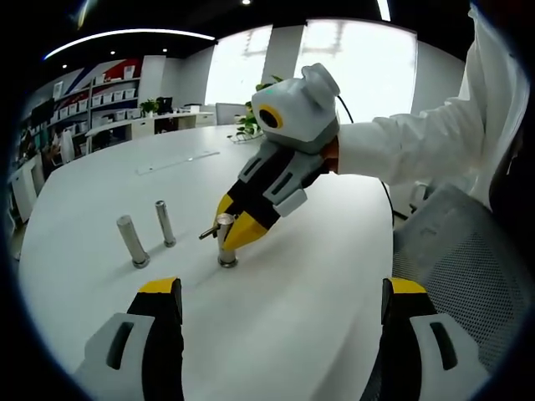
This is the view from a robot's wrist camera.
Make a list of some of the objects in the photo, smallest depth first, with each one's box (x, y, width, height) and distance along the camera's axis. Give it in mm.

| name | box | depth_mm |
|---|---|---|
| gray mesh chair | [216, 103, 31, 22] | 1537 |
| green potted plant | [140, 99, 19, 19] | 2095 |

